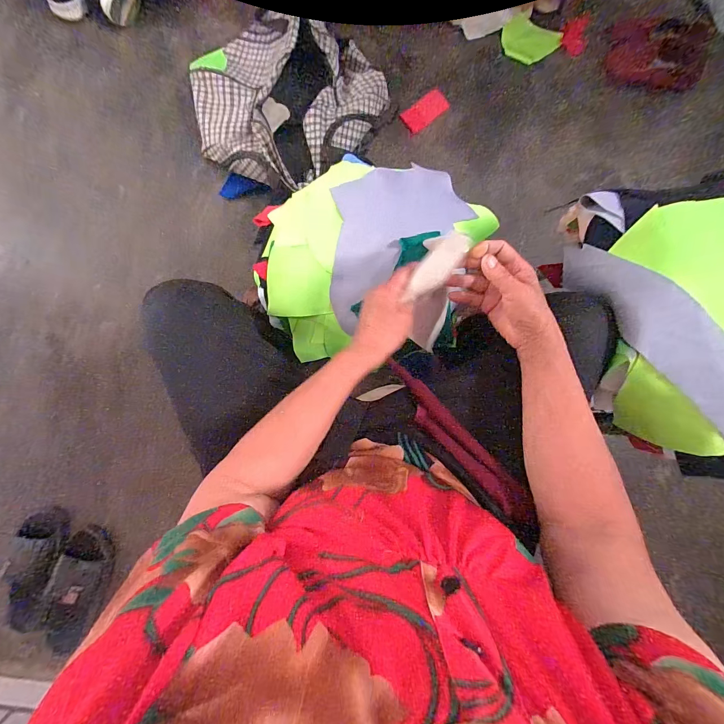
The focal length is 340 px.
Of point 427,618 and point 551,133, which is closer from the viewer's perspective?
point 427,618

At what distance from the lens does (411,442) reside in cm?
41.6

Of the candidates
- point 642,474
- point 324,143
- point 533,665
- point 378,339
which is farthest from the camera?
point 324,143

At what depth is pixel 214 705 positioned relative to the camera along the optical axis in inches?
6.37

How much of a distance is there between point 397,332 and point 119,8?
122.0 centimetres

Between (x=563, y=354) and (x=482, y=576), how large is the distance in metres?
0.249

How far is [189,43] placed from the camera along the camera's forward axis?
2.948 ft

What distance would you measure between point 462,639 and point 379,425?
25.6cm

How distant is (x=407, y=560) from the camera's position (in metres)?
0.248

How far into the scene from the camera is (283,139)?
0.902 metres

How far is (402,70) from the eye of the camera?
89.8cm

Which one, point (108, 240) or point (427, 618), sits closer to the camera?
point (427, 618)

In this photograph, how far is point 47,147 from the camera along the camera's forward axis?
898 millimetres

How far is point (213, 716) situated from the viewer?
0.158m

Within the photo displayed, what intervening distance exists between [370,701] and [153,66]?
1364mm

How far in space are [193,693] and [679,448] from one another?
0.553 meters

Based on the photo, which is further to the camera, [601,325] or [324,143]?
[324,143]

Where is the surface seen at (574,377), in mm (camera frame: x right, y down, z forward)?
(229, 16, 379)

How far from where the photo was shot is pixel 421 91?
35.78 inches

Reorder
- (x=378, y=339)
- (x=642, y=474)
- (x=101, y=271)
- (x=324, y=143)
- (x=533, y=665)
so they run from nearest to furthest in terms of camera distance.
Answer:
(x=533, y=665), (x=378, y=339), (x=642, y=474), (x=324, y=143), (x=101, y=271)

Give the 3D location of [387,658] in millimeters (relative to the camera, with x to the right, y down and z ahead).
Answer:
(13, 152, 183)

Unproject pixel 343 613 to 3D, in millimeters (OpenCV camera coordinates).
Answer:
(-11, 144, 202)

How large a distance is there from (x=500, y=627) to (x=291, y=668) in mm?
125
